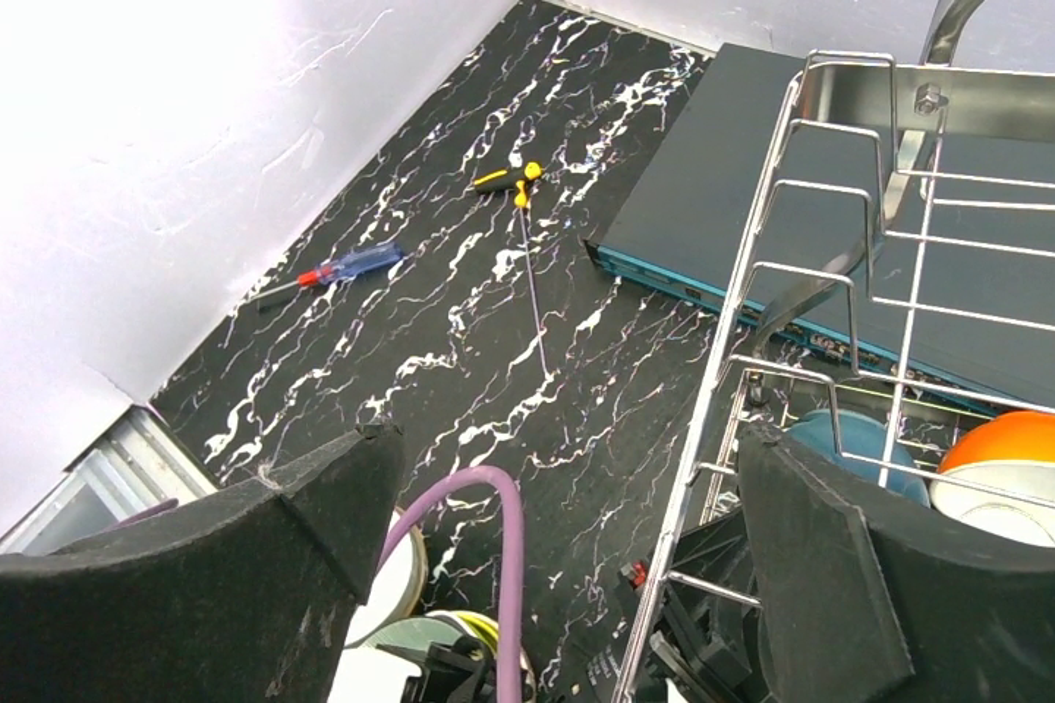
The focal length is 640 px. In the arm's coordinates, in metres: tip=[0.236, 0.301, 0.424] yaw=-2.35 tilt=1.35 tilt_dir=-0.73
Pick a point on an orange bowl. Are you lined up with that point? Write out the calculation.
Orange bowl: at (1030, 454)
Going straight down, the gripper lands at: (677, 571)
Offset right in the image ≈ 0.217 m
Offset up in the image ≈ 0.069 m
Image right, in the arm's axes = (cos(yaw), sin(yaw)) = (cos(-2.35), sin(-2.35)) = (-0.703, -0.711)
Image up, in the arm's axes = (-sin(yaw), cos(yaw)) = (0.711, -0.703)
Move = offset right · image right + offset up · image up = 0.217 · (-0.703, -0.711) + 0.069 · (0.711, -0.703) = (-0.103, -0.203) m
Goal = tip + move = (0.236, 0.301) + (-0.103, -0.203) = (0.133, 0.098) m
Distance to move = √((-0.103)² + (-0.203)²) = 0.228 m
Lined up (within 0.02 m)? 0.228 ≥ 0.02, so no
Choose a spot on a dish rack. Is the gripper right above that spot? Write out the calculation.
Dish rack: at (932, 98)
Going straight down, the gripper lands at: (677, 571)
Offset right in the image ≈ 0.121 m
Offset up in the image ≈ 0.131 m
Image right, in the arm's axes = (cos(yaw), sin(yaw)) = (cos(-2.35), sin(-2.35)) = (-0.703, -0.711)
Image up, in the arm's axes = (-sin(yaw), cos(yaw)) = (0.711, -0.703)
Move = offset right · image right + offset up · image up = 0.121 · (-0.703, -0.711) + 0.131 · (0.711, -0.703) = (0.008, -0.178) m
Goal = tip + move = (0.236, 0.301) + (0.008, -0.178) = (0.244, 0.123) m
Distance to move = √(0.008² + (-0.178)²) = 0.178 m
Lined up (within 0.02 m)? 0.178 ≥ 0.02, so no
